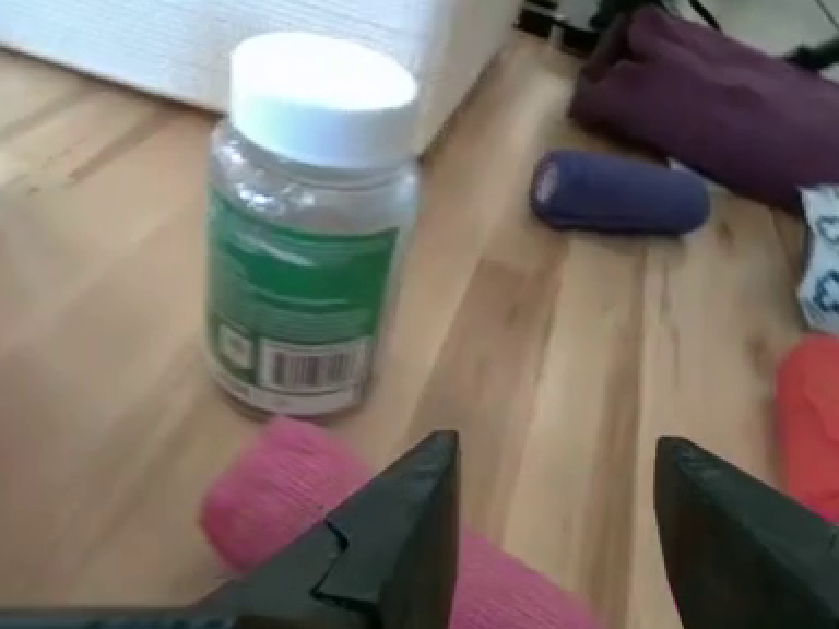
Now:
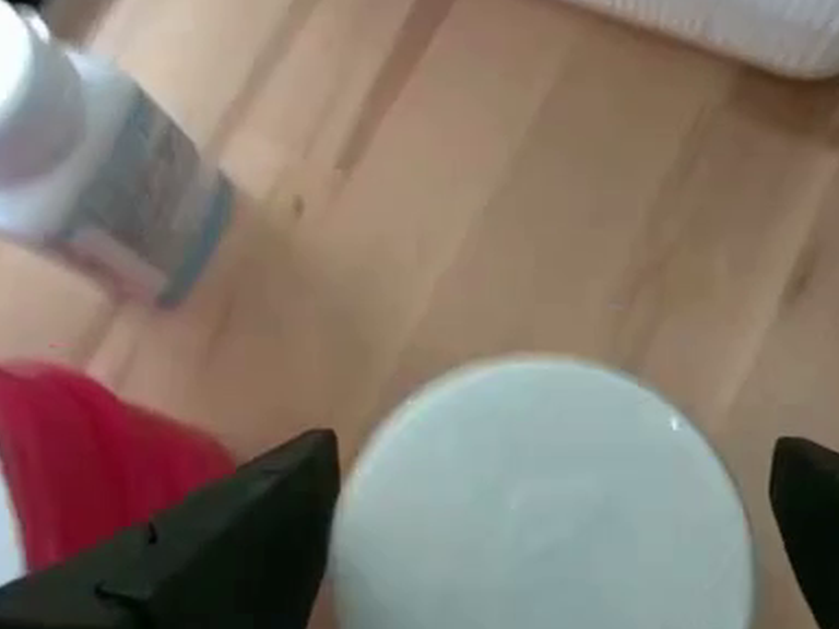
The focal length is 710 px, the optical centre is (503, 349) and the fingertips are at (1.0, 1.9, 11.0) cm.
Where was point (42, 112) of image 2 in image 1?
out of view
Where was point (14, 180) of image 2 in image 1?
out of view
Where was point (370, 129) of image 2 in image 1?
[96, 166]
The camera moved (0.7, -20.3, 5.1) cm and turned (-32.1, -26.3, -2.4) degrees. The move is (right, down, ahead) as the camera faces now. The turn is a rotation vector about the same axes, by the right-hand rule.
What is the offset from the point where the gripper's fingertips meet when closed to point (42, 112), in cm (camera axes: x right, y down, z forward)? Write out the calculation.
Same point in image 1: out of view, so can't triangulate
Depth by eye ≈ 15.5 cm
Right of the camera = (x - centre x) × depth / focal length = (42 - 503) × 15.5 / 710 = -10.1 cm
Down from the camera = (y - centre y) × depth / focal length = (112 - 349) × 15.5 / 710 = -5.2 cm
From the fingertips = (right, down, depth) - fingertips = (-10.1, -5.2, 15.5) - (1.0, 1.9, 11.0) = (-11.1, -7.1, 4.5) cm
Between the fingers? no
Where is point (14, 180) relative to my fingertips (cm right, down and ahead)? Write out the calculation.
Same point in image 1: out of view, so can't triangulate
Depth by eye ≈ 15.9 cm
Right of the camera = (x - centre x) × depth / focal length = (14 - 503) × 15.9 / 710 = -11.0 cm
Down from the camera = (y - centre y) × depth / focal length = (180 - 349) × 15.9 / 710 = -3.8 cm
From the fingertips = (right, down, depth) - fingertips = (-11.0, -3.8, 15.9) - (1.0, 1.9, 11.0) = (-12.0, -5.7, 4.9) cm
Between the fingers? no
